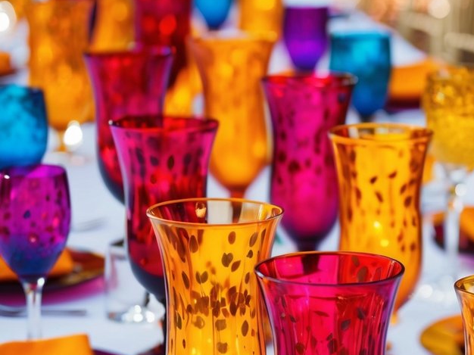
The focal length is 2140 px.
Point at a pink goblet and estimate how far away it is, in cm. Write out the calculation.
Position in the image: (307, 151)
Endpoints: (304, 248), (307, 75)
Span in the image = sqrt((307 - 304)**2 + (248 - 75)**2) = 173 px
Physical span ~ 13.7 cm
Distance from the camera = focal length * physical span / span in the image = 2140 * 13.7 / 173 = 169.5 cm
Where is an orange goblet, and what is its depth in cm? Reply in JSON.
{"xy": [214, 322], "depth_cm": 131.3}
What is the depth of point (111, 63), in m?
1.906
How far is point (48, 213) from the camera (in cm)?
157.8
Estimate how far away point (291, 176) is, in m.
1.689
